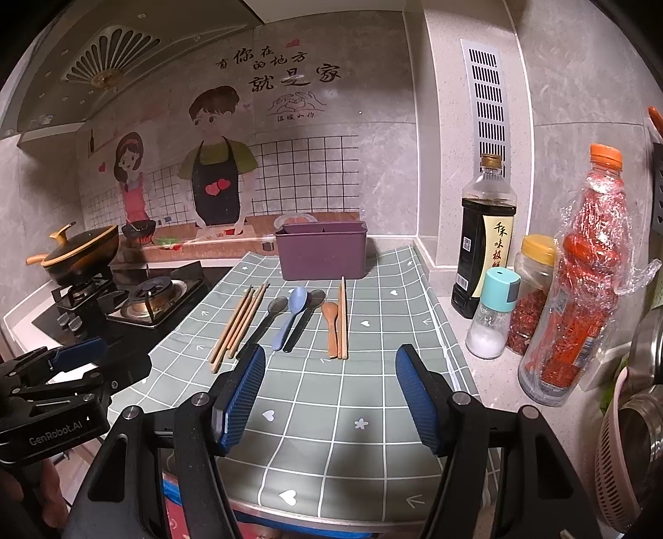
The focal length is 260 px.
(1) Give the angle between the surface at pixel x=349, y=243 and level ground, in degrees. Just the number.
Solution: 89
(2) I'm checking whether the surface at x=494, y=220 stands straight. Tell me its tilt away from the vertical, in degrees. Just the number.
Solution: 1
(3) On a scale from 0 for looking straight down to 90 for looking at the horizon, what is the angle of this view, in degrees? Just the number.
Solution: 67
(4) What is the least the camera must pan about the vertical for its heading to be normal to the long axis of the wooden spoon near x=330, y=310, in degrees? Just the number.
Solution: 89
